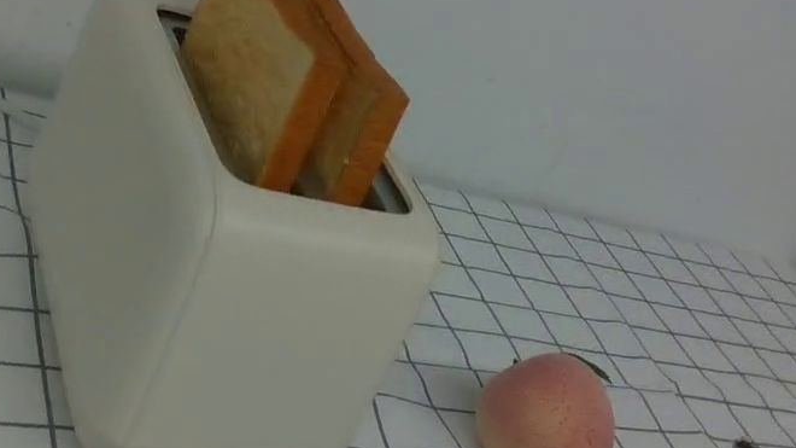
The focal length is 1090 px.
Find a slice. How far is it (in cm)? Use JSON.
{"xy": [264, 60], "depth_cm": 46.6}
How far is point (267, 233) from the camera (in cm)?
42.4
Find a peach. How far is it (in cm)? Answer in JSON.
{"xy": [543, 413], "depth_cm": 59.9}
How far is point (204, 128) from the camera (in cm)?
46.7
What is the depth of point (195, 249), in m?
0.43
